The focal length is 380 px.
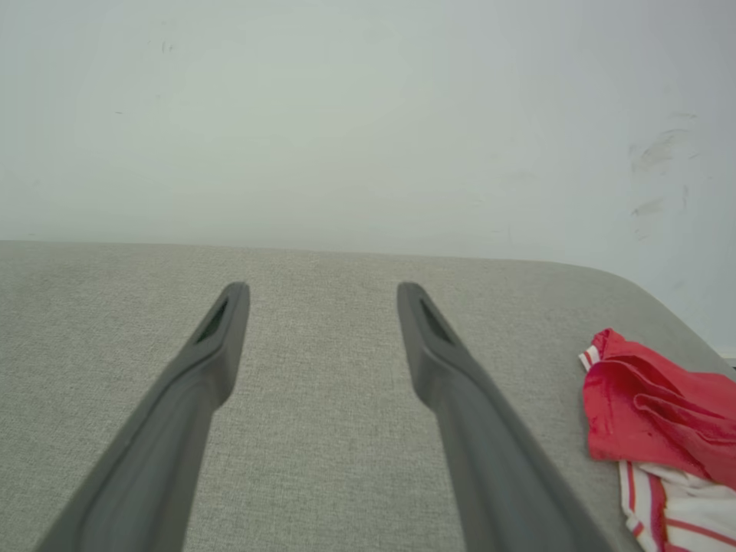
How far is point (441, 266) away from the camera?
18.99 inches

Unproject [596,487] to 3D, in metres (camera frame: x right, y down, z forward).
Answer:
(0.141, 0.131, 0.248)

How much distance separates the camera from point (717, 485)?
23.0cm

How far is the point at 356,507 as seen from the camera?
0.220 m

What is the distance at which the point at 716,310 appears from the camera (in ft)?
2.425

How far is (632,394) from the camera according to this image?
27.9 centimetres

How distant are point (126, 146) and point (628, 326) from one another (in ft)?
2.427

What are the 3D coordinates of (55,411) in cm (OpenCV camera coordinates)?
(-22.8, 10.0, 24.6)

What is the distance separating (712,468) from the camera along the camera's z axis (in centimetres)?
23.1

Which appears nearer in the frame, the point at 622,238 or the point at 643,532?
the point at 643,532

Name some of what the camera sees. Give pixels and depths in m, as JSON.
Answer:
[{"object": "garment", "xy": [672, 415], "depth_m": 0.252}]

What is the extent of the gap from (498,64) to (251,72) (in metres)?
0.351

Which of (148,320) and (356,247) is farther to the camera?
(356,247)

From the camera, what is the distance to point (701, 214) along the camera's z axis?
64.8 centimetres

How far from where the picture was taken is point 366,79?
544 mm

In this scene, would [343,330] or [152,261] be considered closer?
[343,330]

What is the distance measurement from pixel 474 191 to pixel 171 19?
0.523 m

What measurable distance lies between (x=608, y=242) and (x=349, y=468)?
0.625m
